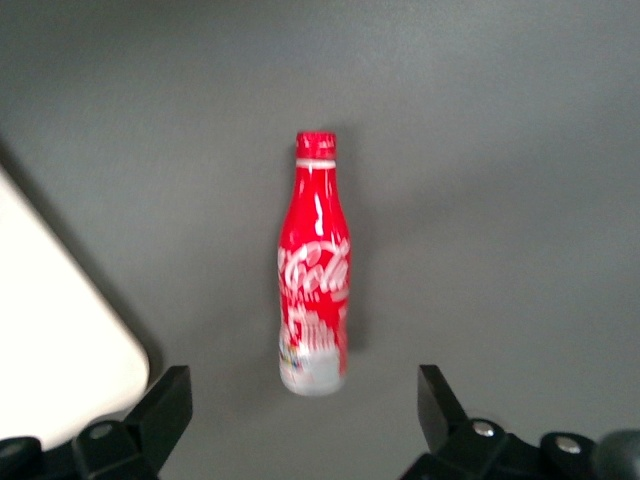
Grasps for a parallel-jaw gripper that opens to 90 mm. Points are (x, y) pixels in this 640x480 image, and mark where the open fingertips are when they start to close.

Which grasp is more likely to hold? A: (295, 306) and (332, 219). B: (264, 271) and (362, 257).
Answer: B

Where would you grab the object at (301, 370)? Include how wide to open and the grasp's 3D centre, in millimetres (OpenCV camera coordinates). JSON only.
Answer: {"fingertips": [[264, 264], [361, 263]], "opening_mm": 69, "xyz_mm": [-8, 17, 276]}

